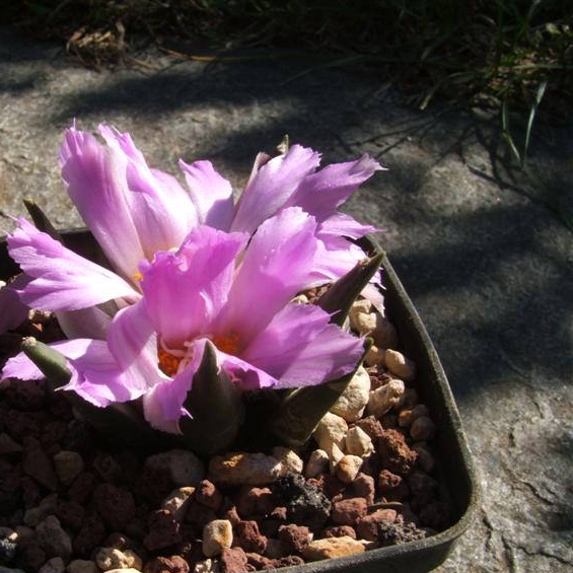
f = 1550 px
greater camera distance (the flower petal seen at (100, 198), the spot at (520, 459)) ... spot at (520, 459)
greater camera distance (the spot at (385, 488), the spot at (513, 448)) ... spot at (513, 448)
distance from the flower petal seen at (100, 198) to the white pebble seen at (178, 467) (cm) ... 4.0
measured depth of the white pebble seen at (178, 467) (cm) ... 22.2
the spot at (51, 497) depth value (cm) ... 22.9
